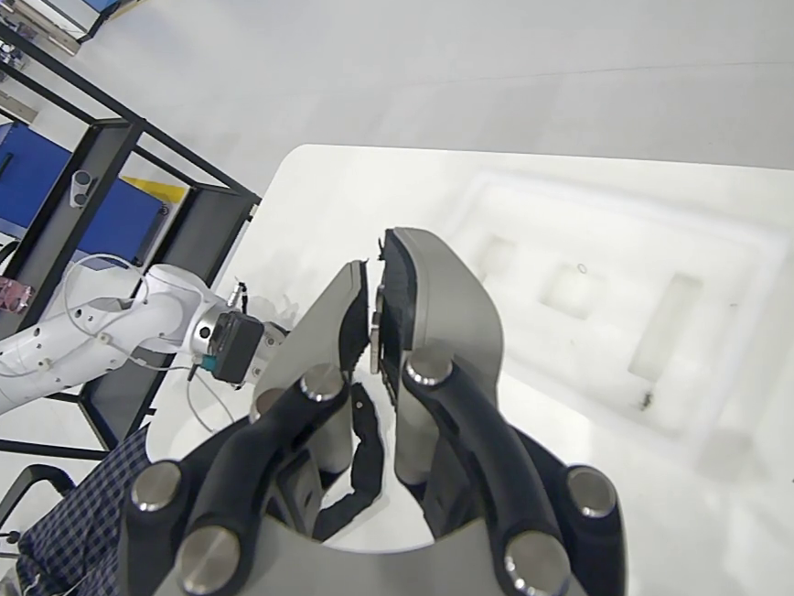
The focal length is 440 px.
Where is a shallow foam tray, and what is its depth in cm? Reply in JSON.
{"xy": [628, 307], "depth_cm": 39.2}
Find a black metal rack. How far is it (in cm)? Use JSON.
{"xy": [209, 219], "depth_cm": 127.3}
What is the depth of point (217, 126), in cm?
231.8
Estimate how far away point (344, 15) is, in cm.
209.8
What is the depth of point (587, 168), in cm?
47.3
